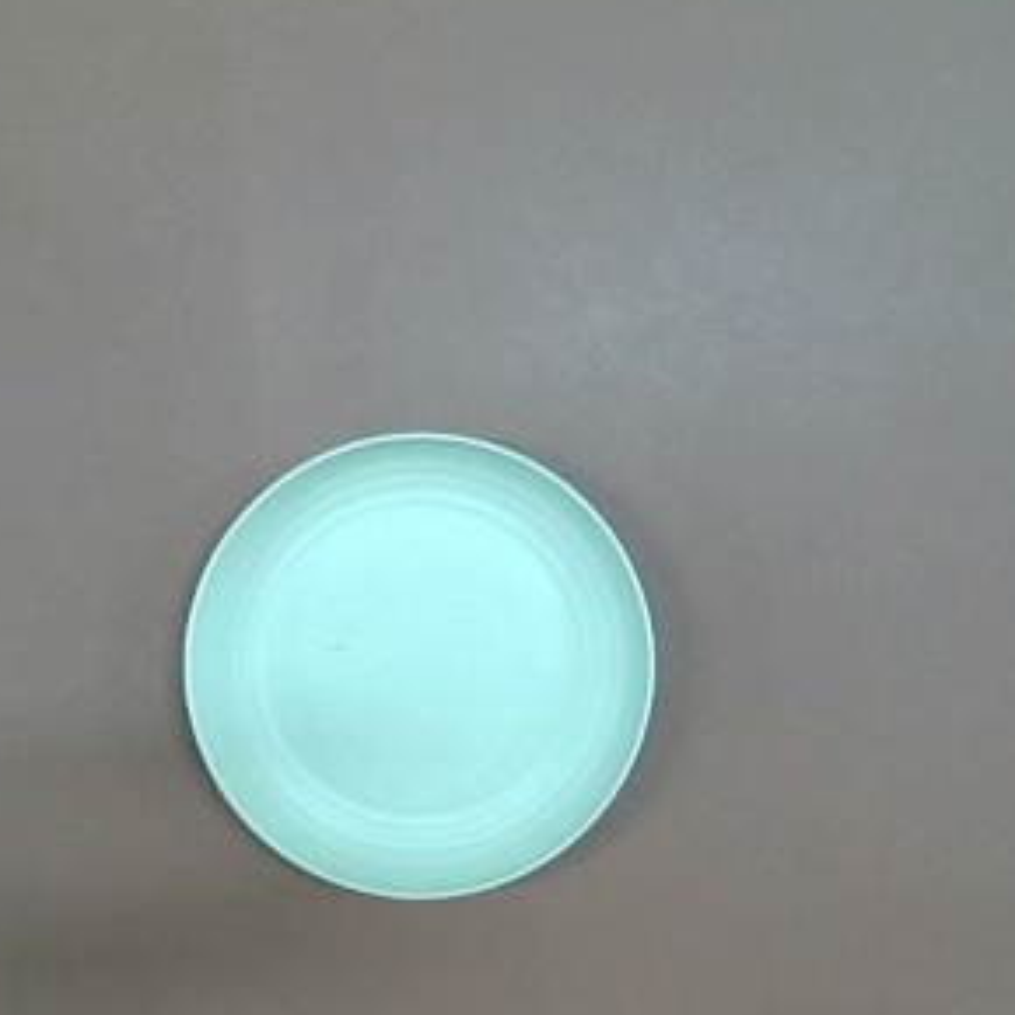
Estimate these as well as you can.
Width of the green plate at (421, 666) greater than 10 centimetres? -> yes
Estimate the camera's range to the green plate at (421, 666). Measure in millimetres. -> 668 millimetres
